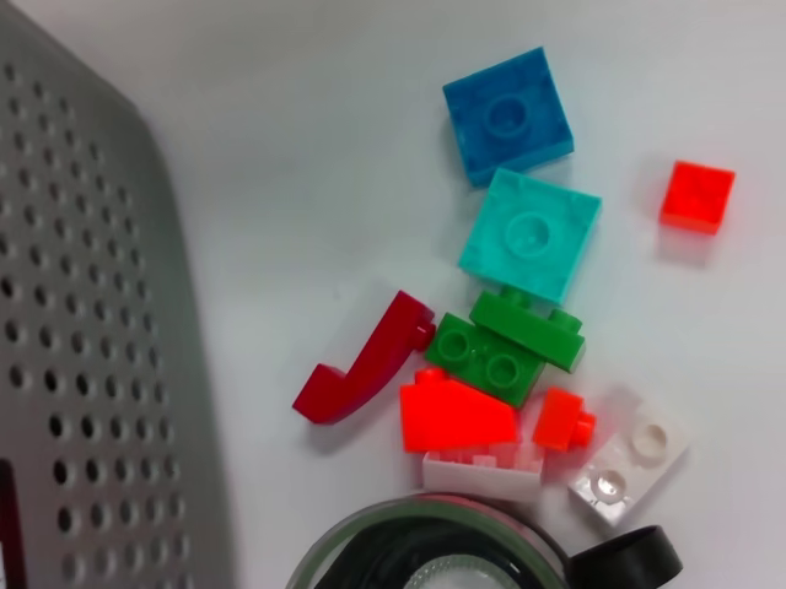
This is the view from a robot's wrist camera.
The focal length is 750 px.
Question: In standard image coordinates, is the x value of the small red block @ [696, 196] less than half the image width?
Answer: No.

Question: To drag a selection box from the center of the green block @ [484, 361] to the center of the small red block @ [696, 196] in top-origin pixel coordinates, would the y displacement be positive or negative?
Answer: Negative.

Question: Suppose a fan blew on the small red block @ [696, 196] from the side that faces the centre of the picture. Which way would it get pushed, left or right?
Answer: Right.

